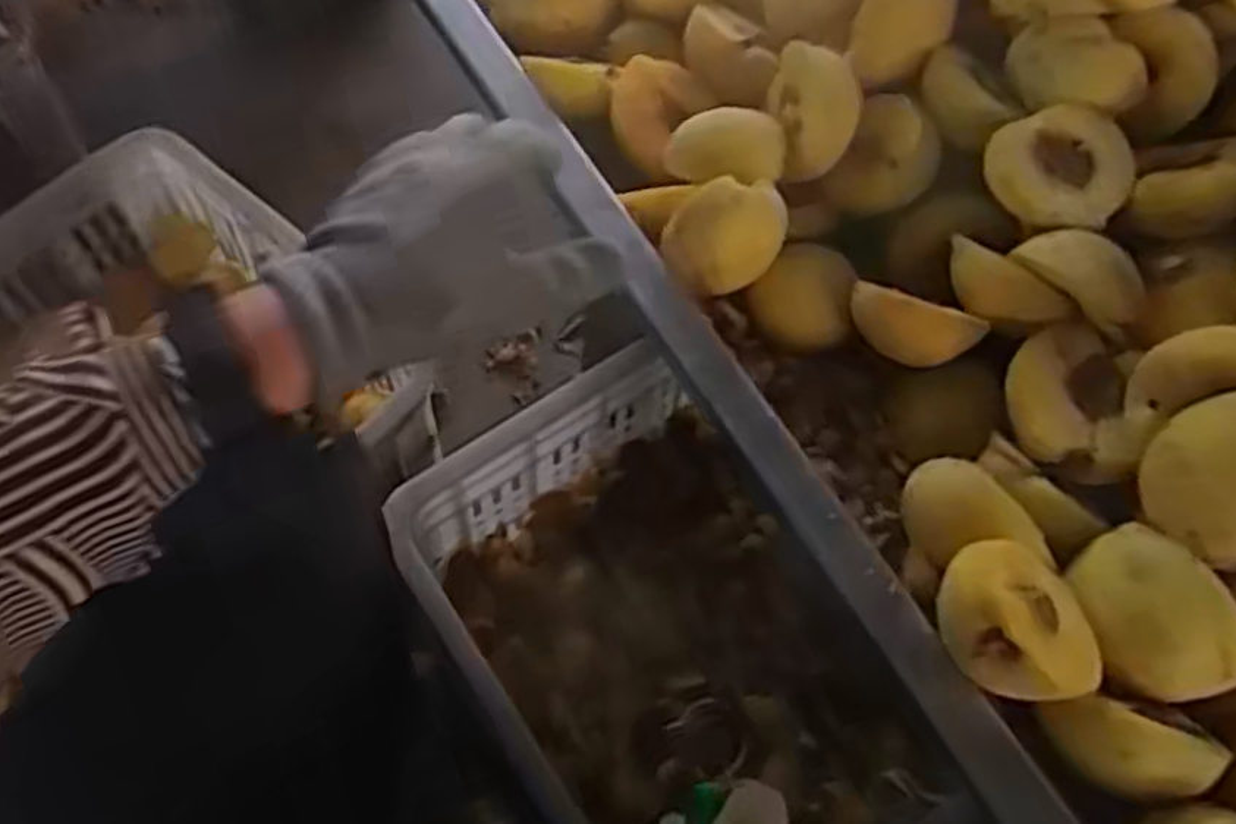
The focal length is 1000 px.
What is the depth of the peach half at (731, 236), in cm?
51.4
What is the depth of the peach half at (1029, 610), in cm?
41.2
